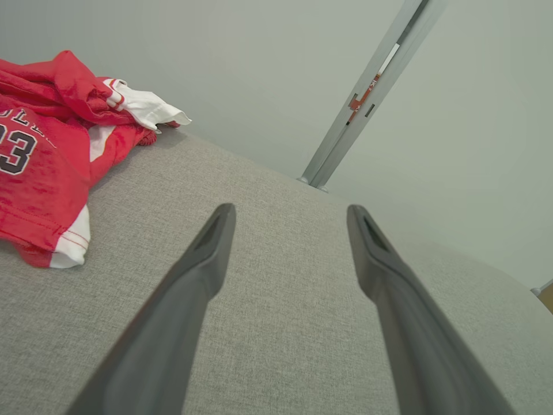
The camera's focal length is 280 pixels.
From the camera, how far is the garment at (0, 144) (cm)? 18.8 centimetres
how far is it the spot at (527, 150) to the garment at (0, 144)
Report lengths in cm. 102.6 centimetres
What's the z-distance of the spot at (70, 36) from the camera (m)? 0.619 metres
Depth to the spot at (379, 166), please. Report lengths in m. 0.770 metres
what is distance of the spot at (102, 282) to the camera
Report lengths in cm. 20.7 centimetres
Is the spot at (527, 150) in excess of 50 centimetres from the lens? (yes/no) Yes
